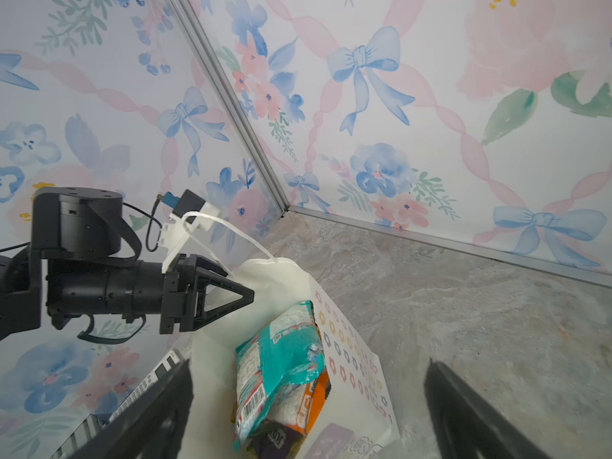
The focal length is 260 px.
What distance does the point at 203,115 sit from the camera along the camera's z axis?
2.265 feet

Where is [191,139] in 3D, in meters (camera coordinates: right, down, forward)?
(-0.297, -0.218, 0.680)

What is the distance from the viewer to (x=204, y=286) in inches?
12.07

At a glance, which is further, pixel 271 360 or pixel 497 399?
pixel 497 399

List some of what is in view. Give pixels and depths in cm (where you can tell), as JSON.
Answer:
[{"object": "orange pouch", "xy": [316, 405]}, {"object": "bag", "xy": [351, 357]}, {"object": "teal pouch", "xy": [280, 357], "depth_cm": 31.0}]

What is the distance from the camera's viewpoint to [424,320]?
480 millimetres

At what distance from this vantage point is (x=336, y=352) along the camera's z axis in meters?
0.276

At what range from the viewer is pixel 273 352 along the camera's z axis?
32.3cm

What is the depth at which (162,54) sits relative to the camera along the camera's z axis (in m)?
0.599

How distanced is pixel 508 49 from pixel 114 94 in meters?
0.703

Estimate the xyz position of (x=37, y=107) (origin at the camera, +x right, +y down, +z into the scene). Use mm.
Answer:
(-475, -202, 468)

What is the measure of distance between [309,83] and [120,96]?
40.0 cm

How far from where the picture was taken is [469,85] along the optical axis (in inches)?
15.12

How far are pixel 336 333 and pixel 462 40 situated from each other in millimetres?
411

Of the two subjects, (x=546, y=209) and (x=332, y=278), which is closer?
(x=546, y=209)

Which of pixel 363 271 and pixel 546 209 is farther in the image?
pixel 363 271

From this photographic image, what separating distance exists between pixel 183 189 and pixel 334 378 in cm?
60.9

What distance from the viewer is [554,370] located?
1.210ft
